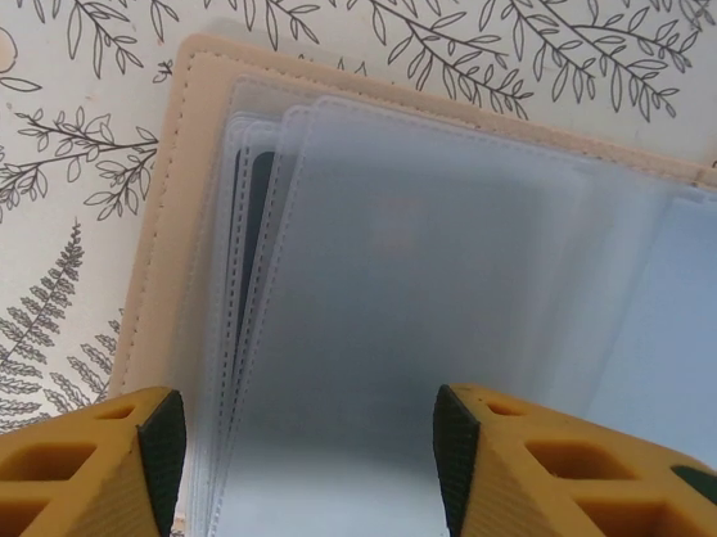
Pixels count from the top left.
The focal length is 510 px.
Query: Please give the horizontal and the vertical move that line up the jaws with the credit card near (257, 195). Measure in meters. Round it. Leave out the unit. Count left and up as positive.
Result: 0.01, 0.03
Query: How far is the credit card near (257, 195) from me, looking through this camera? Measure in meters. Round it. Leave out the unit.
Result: 0.10
